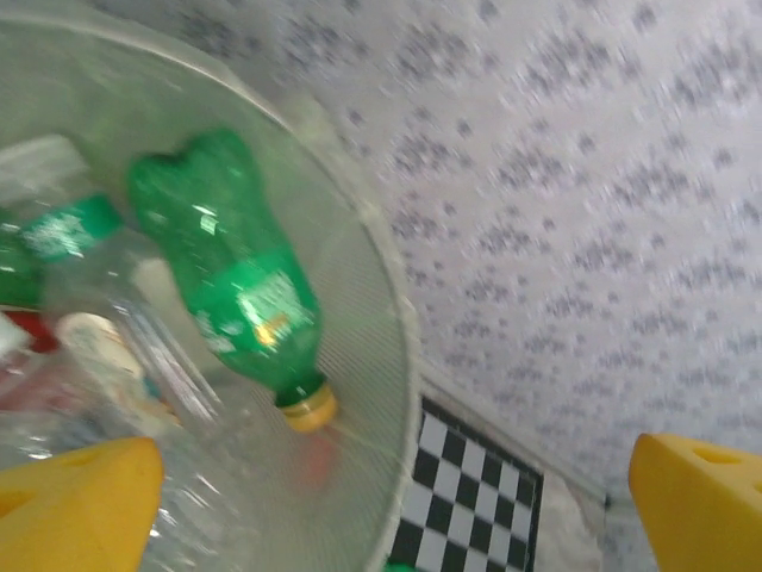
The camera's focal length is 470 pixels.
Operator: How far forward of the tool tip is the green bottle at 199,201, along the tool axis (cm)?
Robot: Around 13.4 cm forward.
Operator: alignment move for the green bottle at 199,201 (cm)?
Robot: Go 8.7 cm to the left and 1.6 cm up.
